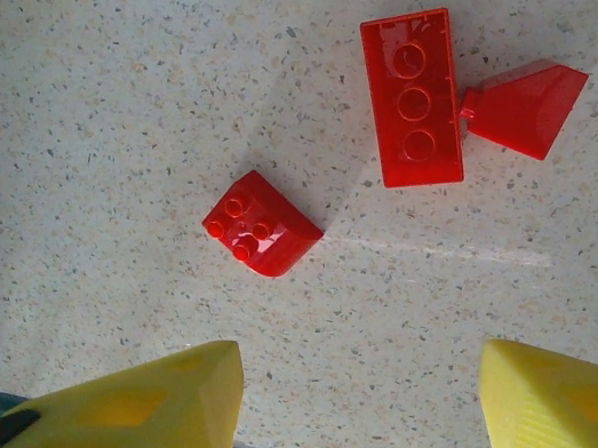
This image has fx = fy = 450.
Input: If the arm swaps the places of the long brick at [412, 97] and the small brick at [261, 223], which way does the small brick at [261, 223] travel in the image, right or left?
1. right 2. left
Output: 1.
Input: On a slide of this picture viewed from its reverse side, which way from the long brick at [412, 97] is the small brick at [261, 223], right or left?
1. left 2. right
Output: 2.
